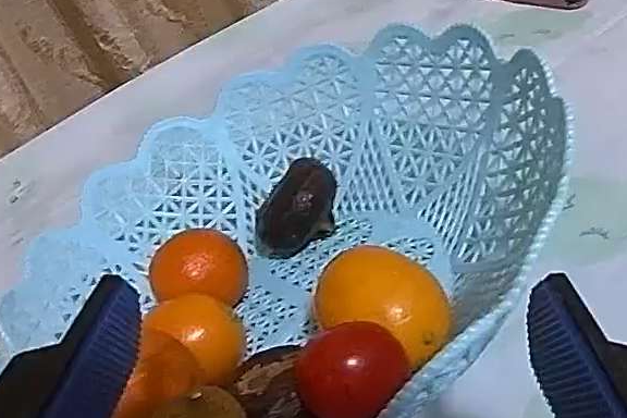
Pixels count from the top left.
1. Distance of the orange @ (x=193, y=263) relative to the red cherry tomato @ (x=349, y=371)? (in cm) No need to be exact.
~10 centimetres
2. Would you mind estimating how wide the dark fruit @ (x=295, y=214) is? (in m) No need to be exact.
~0.03 metres
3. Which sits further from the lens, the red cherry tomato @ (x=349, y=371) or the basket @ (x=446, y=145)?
the basket
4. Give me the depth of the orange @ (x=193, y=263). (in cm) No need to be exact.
~24 centimetres
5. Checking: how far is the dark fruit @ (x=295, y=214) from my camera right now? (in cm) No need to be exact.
~26 centimetres
